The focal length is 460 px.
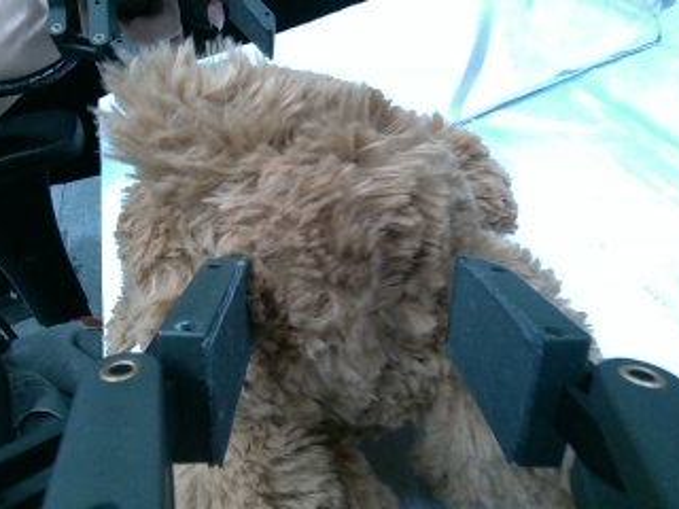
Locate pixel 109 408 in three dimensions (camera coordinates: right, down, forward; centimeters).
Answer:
(-2.9, 1.9, 5.6)

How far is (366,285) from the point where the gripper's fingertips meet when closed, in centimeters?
0.8

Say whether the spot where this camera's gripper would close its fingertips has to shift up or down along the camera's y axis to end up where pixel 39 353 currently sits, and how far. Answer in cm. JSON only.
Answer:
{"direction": "down", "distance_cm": 7.9}

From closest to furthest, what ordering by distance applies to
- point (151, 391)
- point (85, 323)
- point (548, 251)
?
point (151, 391)
point (548, 251)
point (85, 323)

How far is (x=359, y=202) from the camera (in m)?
0.10

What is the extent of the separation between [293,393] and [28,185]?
0.46m

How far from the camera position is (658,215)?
28.5cm

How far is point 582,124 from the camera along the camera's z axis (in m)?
0.35

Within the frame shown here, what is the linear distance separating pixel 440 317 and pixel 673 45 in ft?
1.38

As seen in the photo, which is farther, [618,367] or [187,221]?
[187,221]

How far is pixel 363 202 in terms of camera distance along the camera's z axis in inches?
4.07

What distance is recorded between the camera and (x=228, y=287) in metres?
0.09

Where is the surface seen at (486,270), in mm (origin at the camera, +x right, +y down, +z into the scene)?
(29, 3, 95)

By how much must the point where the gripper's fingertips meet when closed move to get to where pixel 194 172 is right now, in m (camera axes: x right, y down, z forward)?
(-0.039, -0.028, 0.007)

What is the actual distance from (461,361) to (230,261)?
0.05 m

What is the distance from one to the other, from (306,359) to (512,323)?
0.05 metres

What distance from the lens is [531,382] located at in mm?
73

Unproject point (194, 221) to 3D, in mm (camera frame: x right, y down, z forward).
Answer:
(-38, -9, 119)

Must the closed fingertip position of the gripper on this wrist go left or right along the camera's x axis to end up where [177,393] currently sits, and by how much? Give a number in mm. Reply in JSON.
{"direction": "left", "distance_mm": 25}

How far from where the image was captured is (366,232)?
103 millimetres

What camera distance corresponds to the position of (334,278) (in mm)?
103

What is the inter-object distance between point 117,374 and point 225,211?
5.6cm

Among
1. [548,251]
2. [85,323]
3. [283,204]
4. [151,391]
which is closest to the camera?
[151,391]

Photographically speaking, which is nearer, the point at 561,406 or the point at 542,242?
the point at 561,406

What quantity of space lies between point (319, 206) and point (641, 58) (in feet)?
1.38

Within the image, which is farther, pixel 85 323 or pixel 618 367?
pixel 85 323

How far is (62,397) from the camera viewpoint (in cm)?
34.9
